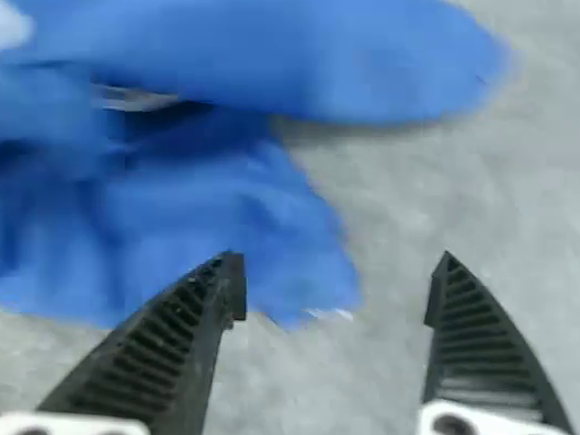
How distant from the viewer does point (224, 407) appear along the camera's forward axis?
0.253 meters

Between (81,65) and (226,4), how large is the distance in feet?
0.204

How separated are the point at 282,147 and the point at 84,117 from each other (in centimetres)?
8.4

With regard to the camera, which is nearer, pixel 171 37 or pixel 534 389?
pixel 534 389

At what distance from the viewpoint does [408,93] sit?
0.231 metres

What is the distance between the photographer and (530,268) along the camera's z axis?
27.2 cm

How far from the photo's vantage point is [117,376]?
90mm

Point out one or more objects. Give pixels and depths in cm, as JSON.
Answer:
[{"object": "blue shirt", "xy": [207, 54], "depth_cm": 20.0}]

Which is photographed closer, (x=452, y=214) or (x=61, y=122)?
(x=61, y=122)

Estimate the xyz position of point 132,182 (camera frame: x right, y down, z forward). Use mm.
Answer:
(-68, -15, 213)

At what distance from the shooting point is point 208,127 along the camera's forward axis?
21.6 centimetres

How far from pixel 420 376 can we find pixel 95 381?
0.221m

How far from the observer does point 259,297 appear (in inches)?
9.19

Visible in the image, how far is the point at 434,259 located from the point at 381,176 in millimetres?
52

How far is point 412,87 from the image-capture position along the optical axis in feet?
0.757

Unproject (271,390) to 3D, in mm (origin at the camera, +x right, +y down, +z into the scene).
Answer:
(-10, 88, 256)

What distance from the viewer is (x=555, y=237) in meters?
0.270

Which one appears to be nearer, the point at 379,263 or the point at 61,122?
the point at 61,122
